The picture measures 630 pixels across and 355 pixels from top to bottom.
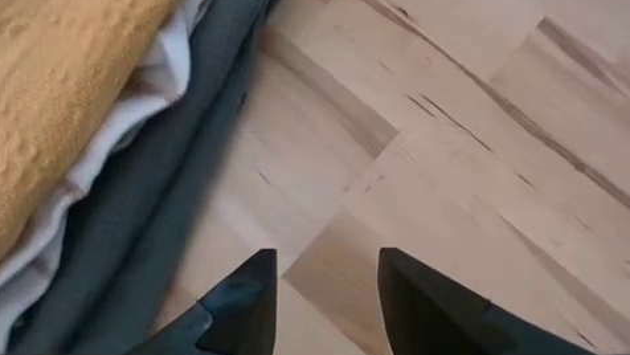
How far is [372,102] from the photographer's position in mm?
211

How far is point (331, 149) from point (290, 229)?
43 mm

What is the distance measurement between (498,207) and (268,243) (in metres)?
0.107

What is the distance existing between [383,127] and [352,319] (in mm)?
91

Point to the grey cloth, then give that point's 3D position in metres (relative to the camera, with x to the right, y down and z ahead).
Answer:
(172,187), at (-0.067, 0.005, 0.199)

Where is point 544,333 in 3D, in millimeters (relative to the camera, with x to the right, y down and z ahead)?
(35, 24, 66)

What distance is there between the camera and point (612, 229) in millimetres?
198

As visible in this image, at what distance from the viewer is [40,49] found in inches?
6.16

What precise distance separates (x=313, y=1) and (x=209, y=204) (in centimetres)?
11.4

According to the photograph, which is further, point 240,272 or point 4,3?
point 4,3

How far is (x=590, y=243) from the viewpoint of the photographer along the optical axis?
197 mm

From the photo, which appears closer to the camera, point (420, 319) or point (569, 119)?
point (420, 319)

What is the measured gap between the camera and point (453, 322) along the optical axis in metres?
0.069

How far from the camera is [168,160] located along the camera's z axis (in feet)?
0.630

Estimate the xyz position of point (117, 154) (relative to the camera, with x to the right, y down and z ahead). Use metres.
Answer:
(-0.089, -0.010, 0.188)

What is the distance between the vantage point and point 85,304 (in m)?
0.179

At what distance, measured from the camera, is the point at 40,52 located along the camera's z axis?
0.156 meters

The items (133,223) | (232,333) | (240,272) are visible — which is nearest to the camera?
(232,333)
